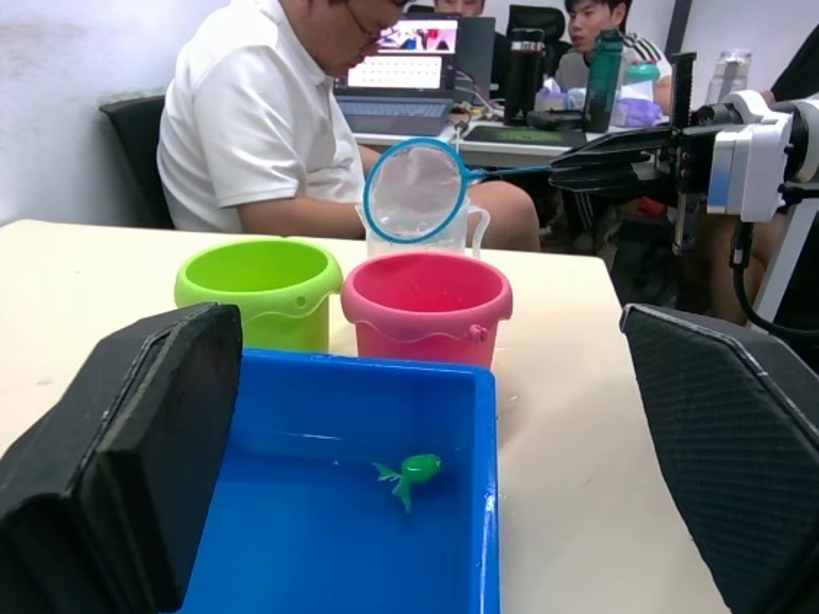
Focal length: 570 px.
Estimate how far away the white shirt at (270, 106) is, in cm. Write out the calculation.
Physical span: about 29.4 cm
Opposite edges: (160, 135), (332, 91)
Apparent span = sqrt((332 - 160)^2 + (135 - 91)^2) = 178 px
Distance = focal length * physical span / apparent span = 570 * 29.4 / 178 = 94.1 cm
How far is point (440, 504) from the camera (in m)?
0.31
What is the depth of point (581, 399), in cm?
42.8
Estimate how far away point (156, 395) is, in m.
0.06
